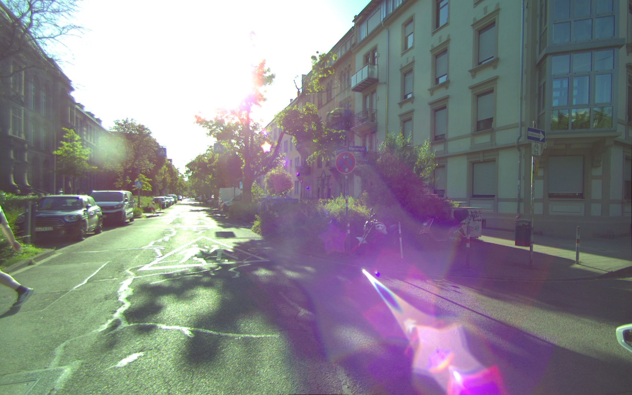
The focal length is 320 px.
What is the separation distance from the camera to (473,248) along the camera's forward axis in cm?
945

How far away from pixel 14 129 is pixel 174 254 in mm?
36706

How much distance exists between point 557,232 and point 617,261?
5920 mm

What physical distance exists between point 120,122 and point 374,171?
33355 millimetres

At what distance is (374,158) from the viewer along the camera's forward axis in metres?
11.0

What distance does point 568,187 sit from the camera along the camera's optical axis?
1403cm

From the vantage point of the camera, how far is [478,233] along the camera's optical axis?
1236cm

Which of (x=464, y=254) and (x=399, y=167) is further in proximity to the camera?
(x=399, y=167)

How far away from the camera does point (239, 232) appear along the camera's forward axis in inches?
511

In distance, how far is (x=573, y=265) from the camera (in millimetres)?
7840

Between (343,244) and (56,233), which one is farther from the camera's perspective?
(56,233)

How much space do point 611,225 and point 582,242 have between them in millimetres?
4332

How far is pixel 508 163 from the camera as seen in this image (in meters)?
15.2

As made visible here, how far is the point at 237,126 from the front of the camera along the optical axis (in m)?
25.0

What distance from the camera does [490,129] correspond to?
1602 cm

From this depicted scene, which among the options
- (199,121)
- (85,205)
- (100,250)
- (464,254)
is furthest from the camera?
(199,121)

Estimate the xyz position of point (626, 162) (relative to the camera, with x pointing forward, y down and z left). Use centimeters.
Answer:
(1522, -168, -1447)

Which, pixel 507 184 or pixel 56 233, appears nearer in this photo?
pixel 56 233

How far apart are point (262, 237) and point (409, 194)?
553 centimetres

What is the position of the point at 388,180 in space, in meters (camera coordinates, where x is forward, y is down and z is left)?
(11.65, -0.68, -2.53)

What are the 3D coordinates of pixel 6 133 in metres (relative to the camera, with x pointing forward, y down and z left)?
(30.73, -6.07, 29.59)

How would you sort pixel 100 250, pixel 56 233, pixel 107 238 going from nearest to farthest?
pixel 100 250 < pixel 107 238 < pixel 56 233

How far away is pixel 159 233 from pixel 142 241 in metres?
1.97
